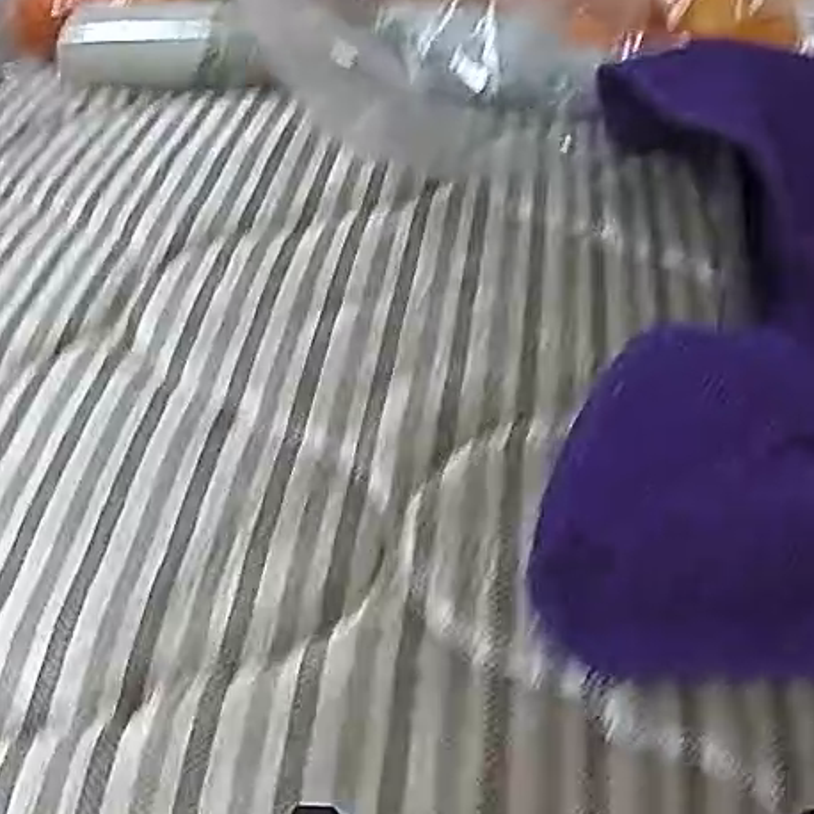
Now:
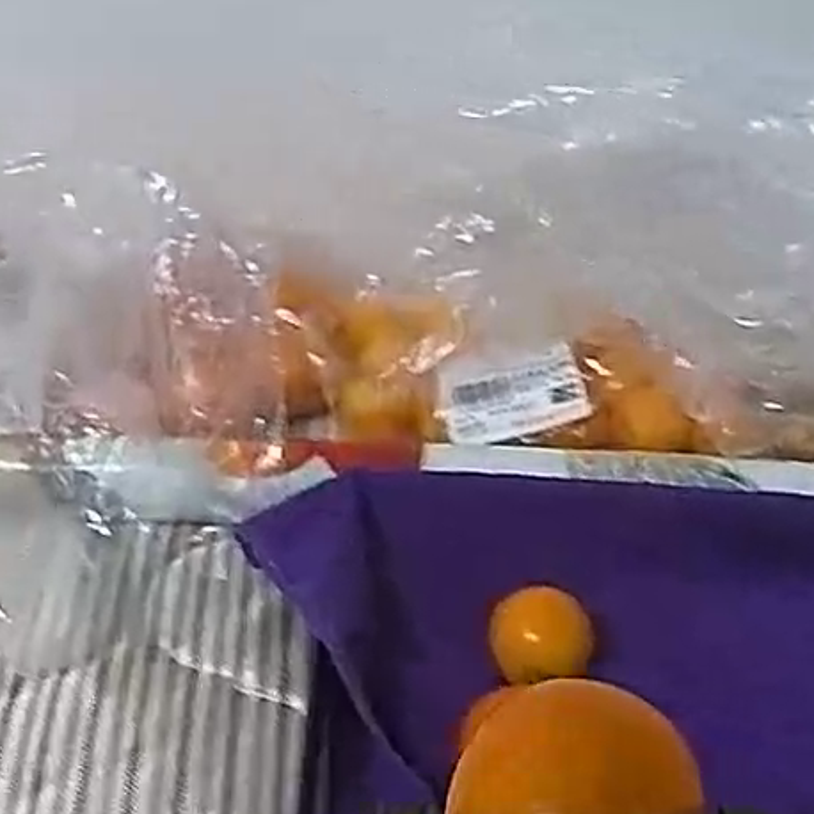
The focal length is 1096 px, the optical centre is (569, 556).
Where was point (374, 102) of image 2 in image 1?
out of view
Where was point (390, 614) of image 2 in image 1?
[783, 178]
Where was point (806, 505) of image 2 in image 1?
out of view
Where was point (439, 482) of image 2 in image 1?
out of view
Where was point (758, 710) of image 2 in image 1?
out of view
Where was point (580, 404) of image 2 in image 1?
out of view
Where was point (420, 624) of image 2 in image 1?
out of view
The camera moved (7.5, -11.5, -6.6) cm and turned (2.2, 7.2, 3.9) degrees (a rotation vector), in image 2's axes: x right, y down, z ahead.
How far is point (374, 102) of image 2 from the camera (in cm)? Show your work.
In image 1: out of view, so can't triangulate
Depth ≈ 43.4 cm
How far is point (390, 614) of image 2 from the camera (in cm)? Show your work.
In image 1: (783, 178)
Lens distortion: too large to triangulate
Depth ≈ 36.0 cm
